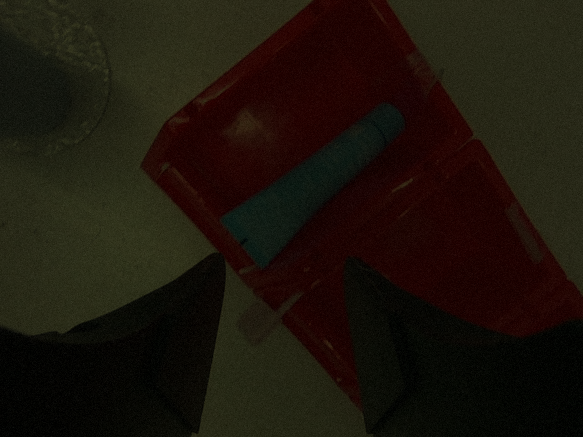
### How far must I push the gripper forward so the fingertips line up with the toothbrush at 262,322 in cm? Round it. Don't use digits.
two centimetres

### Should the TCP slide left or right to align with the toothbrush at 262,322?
left

